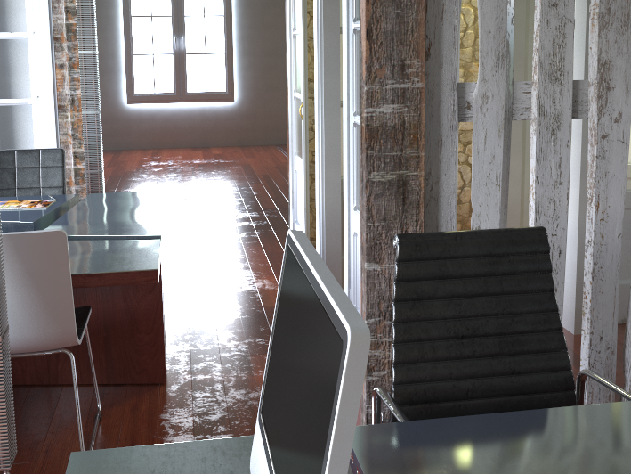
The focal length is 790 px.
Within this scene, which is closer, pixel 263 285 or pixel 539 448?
pixel 539 448

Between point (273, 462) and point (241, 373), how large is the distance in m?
2.62

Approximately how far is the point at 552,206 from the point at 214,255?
12.0 feet

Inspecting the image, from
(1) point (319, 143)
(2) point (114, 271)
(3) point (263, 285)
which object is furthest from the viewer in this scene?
(3) point (263, 285)

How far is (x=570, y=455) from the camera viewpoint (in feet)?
5.08

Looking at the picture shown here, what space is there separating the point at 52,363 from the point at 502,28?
2489 millimetres

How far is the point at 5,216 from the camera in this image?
4038 millimetres

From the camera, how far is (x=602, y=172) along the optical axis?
2458mm

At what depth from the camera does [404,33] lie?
2.21 metres

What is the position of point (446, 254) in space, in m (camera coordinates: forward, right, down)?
(2.06, 0.34, 0.04)

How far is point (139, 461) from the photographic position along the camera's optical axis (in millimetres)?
1544

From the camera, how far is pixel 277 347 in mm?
1257

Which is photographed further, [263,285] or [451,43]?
[263,285]

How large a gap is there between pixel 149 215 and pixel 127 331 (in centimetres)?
71

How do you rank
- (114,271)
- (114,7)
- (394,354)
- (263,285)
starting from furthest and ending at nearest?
(114,7), (263,285), (114,271), (394,354)

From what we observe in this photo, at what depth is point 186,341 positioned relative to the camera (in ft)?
13.6

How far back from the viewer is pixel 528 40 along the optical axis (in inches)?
187

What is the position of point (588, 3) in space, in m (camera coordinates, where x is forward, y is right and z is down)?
(3.79, 1.34, -1.14)

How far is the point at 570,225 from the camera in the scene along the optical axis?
414 cm

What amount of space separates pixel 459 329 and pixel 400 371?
190 mm

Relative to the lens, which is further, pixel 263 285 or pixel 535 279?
pixel 263 285

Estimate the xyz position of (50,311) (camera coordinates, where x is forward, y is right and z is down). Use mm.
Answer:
(2733, -909, 253)

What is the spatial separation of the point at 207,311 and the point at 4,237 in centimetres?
211
